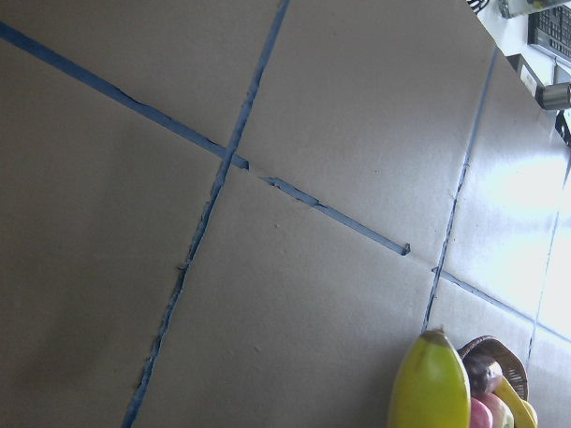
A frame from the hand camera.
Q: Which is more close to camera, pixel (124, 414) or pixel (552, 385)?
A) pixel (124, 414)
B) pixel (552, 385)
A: A)
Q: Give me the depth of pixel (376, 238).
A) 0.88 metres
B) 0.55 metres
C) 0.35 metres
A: B)
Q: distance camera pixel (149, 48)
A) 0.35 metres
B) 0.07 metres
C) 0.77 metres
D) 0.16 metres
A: A)
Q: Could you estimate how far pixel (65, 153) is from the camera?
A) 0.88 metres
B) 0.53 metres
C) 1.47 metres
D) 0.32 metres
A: D)
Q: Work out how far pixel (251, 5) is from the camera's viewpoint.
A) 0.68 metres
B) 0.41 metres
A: B)
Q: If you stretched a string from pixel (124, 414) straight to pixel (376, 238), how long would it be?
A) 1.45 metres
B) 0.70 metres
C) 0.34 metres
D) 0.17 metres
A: C)
